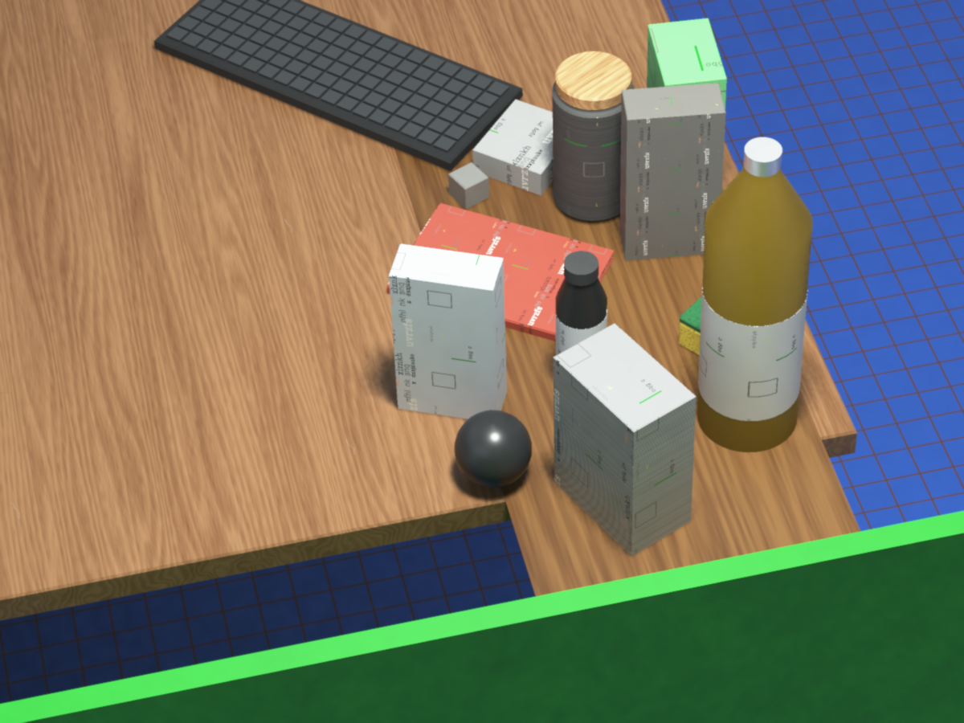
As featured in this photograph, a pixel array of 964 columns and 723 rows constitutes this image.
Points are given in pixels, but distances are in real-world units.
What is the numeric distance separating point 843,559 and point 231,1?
1106 mm

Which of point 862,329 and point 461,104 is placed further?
point 862,329

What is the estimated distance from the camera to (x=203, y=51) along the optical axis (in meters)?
2.819

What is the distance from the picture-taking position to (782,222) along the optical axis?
2.270m

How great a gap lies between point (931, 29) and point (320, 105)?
1.667 metres

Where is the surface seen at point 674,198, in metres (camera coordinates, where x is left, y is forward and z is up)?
(-0.175, 2.562, 0.148)

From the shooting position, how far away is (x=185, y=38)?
2.831 m

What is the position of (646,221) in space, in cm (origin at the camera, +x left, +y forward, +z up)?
(-15.1, 258.0, 12.9)

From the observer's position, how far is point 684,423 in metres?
2.291

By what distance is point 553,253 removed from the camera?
2609mm

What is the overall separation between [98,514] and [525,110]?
0.612 meters

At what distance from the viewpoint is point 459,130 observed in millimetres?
2723

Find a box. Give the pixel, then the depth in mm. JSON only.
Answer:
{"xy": [623, 439], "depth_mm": 2273}

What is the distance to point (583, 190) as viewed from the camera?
261.9 centimetres

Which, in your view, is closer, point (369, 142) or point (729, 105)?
point (369, 142)

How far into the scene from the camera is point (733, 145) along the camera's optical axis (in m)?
4.015

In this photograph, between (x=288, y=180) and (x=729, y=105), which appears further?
(x=729, y=105)

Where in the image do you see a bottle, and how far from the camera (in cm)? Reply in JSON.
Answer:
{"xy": [753, 305], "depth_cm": 231.4}

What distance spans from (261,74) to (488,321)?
0.527m
